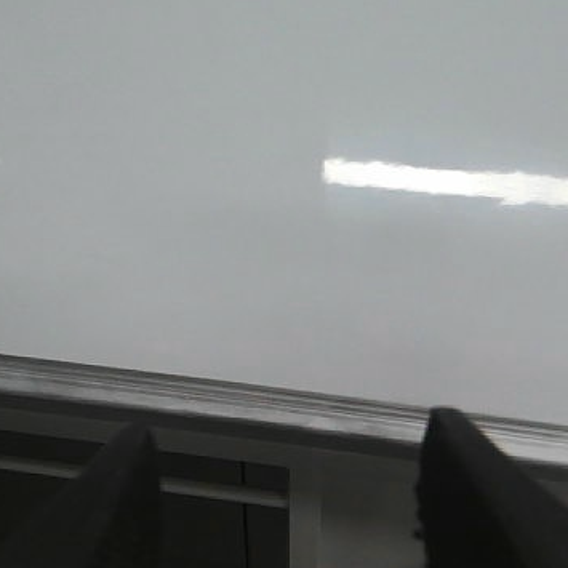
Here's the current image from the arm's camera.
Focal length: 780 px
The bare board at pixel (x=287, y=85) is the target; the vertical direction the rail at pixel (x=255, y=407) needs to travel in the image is up.
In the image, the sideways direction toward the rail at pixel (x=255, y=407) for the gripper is left.
